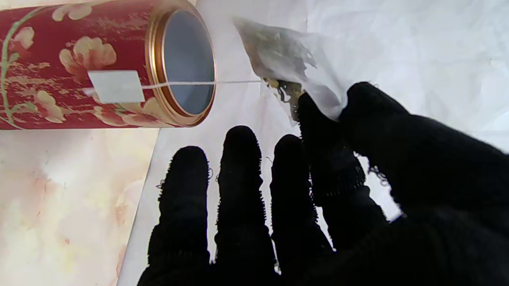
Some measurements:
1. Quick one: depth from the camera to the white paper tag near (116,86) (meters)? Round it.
0.17 meters
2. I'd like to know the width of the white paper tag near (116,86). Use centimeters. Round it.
2 centimeters
